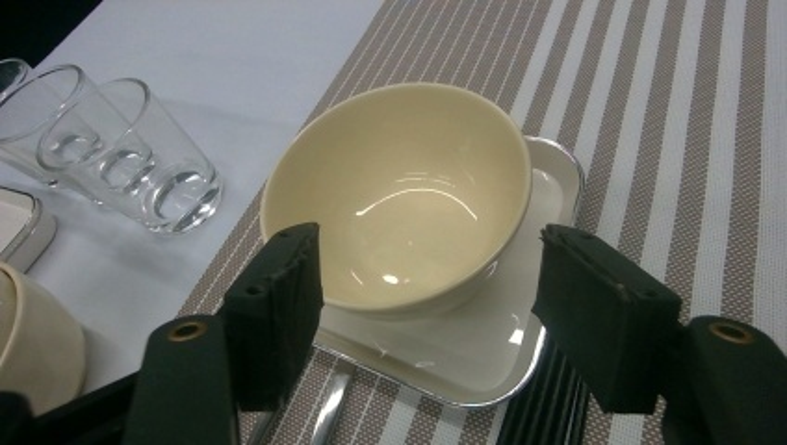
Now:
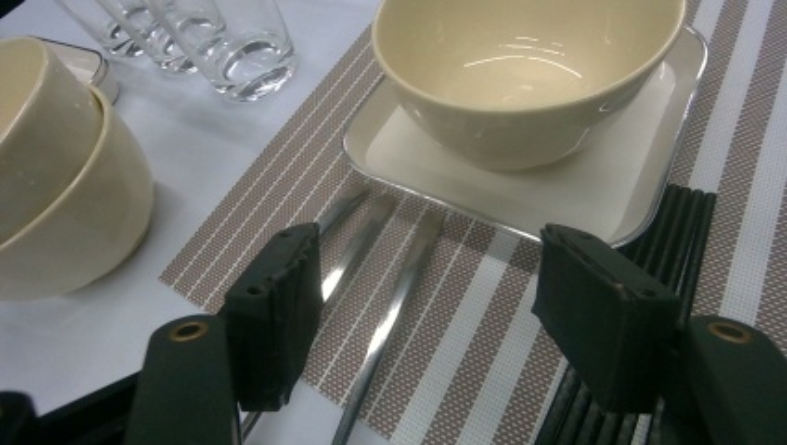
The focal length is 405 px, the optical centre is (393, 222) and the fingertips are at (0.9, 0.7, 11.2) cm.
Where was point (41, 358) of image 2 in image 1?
out of view
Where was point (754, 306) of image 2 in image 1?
out of view
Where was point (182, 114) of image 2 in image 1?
[117, 250]
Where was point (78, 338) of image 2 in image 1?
out of view
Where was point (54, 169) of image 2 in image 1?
out of view
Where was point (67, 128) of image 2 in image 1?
out of view
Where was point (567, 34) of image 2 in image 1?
[453, 169]
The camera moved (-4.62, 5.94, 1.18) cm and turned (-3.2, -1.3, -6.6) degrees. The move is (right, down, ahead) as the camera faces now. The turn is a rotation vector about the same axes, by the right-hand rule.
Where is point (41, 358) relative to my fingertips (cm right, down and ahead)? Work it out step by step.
In image 1: out of view, so can't triangulate
Estimated depth ≈ 20.9 cm
Right of the camera ≈ -18.3 cm
Down from the camera ≈ 7.1 cm
From the fingertips = (right, down, depth) - fingertips = (-18.3, 7.1, 20.9) - (0.9, 0.7, 11.2) = (-19.2, 6.4, 9.7) cm
Would closing now pinch that exact spot? no
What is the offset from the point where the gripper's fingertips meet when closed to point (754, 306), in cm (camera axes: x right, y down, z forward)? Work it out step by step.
In image 1: out of view, so can't triangulate
Estimated depth ≈ 15.4 cm
Right of the camera ≈ 13.9 cm
Down from the camera ≈ 3.2 cm
From the fingertips = (right, down, depth) - fingertips = (13.9, 3.2, 15.4) - (0.9, 0.7, 11.2) = (13.0, 2.5, 4.2) cm
Would closing now pinch that exact spot? no
